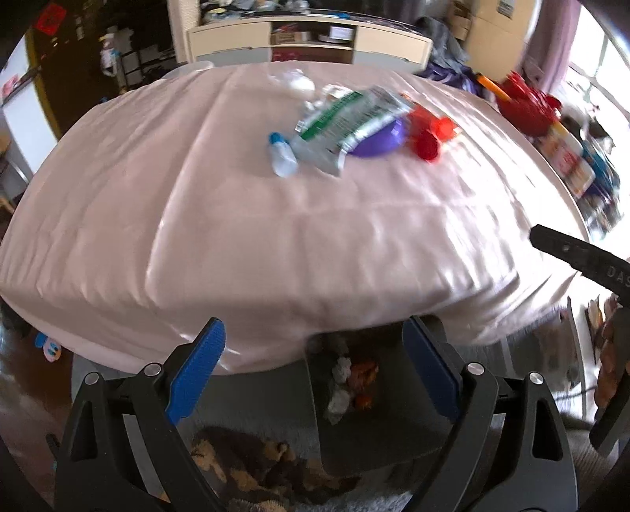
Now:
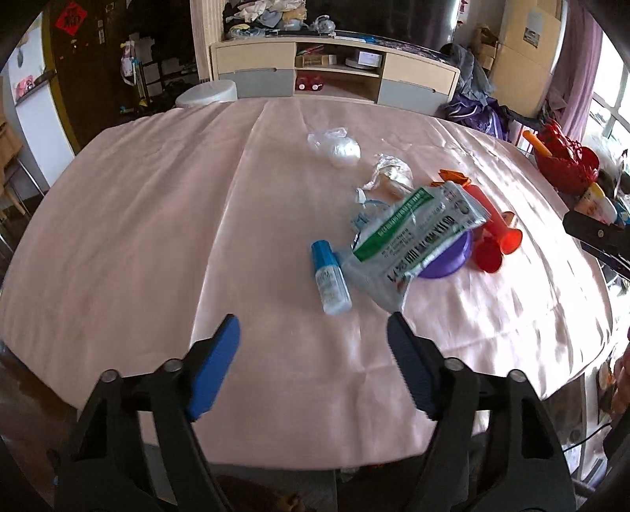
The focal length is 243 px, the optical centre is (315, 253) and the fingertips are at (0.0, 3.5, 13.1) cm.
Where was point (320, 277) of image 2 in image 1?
[271, 150]
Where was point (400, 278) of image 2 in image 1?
[336, 146]
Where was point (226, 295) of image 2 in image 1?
[202, 170]
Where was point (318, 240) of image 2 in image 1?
[273, 133]
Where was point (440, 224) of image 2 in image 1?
[369, 111]
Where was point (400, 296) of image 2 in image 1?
[336, 156]
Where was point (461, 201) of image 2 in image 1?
[387, 96]
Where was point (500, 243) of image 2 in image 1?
[434, 134]
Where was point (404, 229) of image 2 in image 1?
[340, 117]
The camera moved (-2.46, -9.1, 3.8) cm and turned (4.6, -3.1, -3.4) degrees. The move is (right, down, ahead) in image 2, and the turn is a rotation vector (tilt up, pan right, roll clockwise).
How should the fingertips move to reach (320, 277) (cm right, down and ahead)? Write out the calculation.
In image 1: (271, 150)
Lens distortion: too large to triangulate
Estimated depth ≈ 16.6 cm
Right of the camera = (x - centre x) * depth / focal length = (320 - 315) * 16.6 / 243 = 0.3 cm
Down from the camera = (y - centre y) * depth / focal length = (277 - 253) * 16.6 / 243 = 1.6 cm
Offset = (right, down, depth) - fingertips = (0.3, 1.6, 16.6) - (0.0, 3.5, 13.1) = (0.3, -1.9, 3.5) cm
Would closing now pinch that exact spot? no
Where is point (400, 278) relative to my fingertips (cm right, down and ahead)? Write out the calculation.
In image 1: (336, 146)
Lens distortion: too large to triangulate
Estimated depth ≈ 16.1 cm
Right of the camera ≈ 5.9 cm
Down from the camera ≈ 1.7 cm
Offset = (right, down, depth) - fingertips = (5.9, 1.7, 16.1) - (0.0, 3.5, 13.1) = (5.9, -1.8, 3.0) cm
Would closing now pinch that exact spot? no
